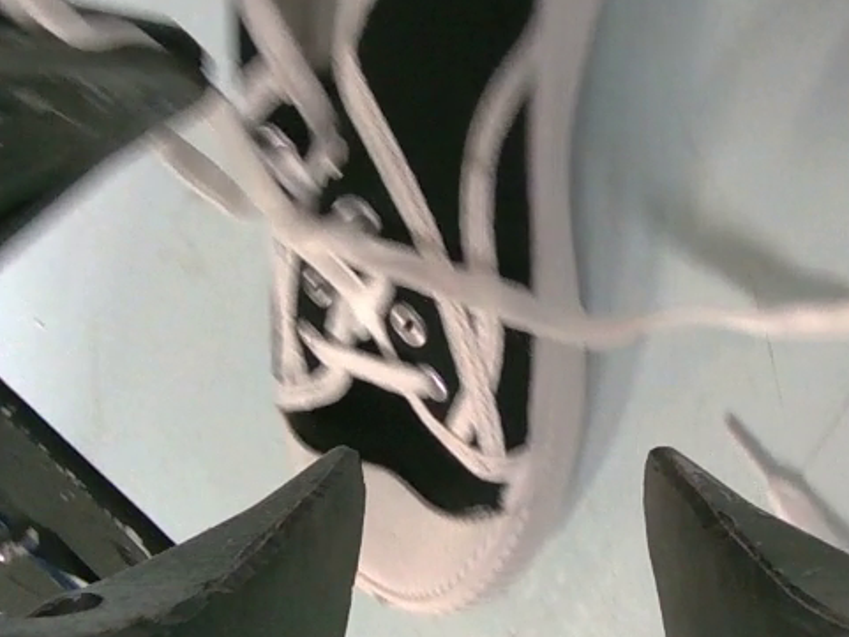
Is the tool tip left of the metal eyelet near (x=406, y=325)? no
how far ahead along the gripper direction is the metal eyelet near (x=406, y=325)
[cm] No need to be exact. 4
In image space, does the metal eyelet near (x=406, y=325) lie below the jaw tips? no
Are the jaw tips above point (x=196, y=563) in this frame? yes
